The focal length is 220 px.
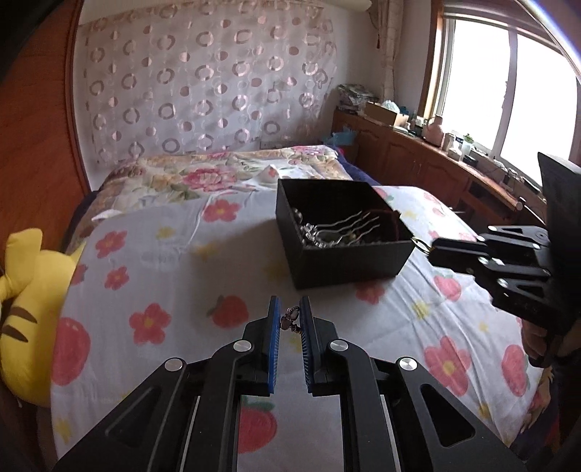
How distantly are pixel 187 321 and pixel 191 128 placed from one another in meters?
1.94

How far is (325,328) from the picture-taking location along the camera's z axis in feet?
0.30

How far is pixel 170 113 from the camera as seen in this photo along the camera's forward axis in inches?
56.02

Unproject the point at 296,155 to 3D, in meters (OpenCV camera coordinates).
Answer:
(0.037, -0.550, 1.258)

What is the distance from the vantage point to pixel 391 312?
205mm

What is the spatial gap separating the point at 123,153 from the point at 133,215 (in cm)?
185.4

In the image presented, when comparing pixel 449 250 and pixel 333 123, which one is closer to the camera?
pixel 449 250

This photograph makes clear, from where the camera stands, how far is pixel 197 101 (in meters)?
1.45

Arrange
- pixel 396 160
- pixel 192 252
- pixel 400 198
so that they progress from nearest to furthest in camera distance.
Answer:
pixel 192 252, pixel 400 198, pixel 396 160

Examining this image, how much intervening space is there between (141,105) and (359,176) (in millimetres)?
1783

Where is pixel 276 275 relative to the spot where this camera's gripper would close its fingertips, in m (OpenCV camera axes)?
(-0.014, -0.005, 0.098)

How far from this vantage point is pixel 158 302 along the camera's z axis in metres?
0.18

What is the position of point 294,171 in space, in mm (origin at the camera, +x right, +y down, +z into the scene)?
(22, -390, 1103)

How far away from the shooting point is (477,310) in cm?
20.7

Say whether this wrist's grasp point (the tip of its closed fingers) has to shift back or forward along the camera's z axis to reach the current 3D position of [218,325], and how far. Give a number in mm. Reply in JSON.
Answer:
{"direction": "forward", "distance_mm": 49}

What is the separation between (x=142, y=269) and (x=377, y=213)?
11.11 inches

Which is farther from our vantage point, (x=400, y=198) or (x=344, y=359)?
(x=400, y=198)

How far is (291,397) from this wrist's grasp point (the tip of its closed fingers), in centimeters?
7.8

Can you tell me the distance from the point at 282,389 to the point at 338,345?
0.10 m

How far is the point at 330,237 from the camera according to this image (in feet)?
0.82

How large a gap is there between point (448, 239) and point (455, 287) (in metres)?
0.13

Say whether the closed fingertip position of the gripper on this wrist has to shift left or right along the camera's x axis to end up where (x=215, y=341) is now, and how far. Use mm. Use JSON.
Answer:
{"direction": "left", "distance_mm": 63}

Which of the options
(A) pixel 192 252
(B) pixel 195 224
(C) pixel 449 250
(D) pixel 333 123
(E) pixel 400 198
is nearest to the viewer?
(C) pixel 449 250

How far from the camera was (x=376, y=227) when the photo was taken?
0.26 meters

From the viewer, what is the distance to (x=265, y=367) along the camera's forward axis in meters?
0.07

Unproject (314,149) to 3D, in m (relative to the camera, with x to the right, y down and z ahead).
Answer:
(0.157, -0.630, 1.340)

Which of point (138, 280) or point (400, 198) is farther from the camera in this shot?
point (400, 198)
